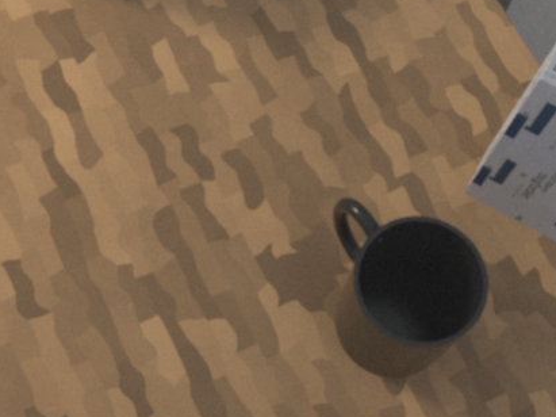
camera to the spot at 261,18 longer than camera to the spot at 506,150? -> yep
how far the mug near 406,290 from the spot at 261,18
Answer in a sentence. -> From the mug near 406,290 to the spot at 261,18 it is 23.0 centimetres.
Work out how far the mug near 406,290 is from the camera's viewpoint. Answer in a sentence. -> The distance between the camera and the mug near 406,290 comes out to 61.2 centimetres.
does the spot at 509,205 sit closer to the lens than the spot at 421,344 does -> nope
